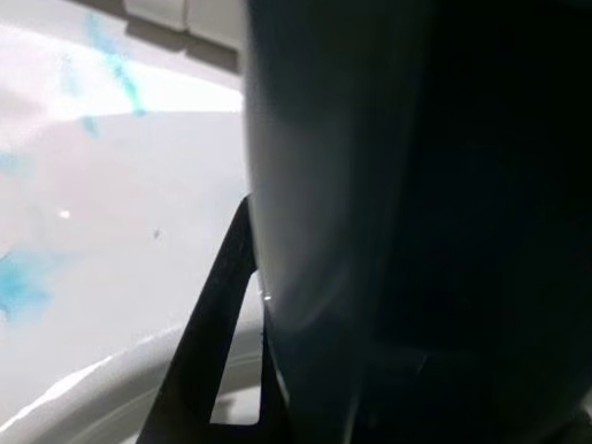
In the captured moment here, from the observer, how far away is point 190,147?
210 mm

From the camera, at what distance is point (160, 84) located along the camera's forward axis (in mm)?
218

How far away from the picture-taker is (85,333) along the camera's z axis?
0.185m

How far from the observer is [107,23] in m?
0.226

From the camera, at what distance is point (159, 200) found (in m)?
0.202

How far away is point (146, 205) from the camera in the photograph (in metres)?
0.201

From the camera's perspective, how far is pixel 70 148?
0.677 ft

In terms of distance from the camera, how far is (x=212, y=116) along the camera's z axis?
21.6 centimetres
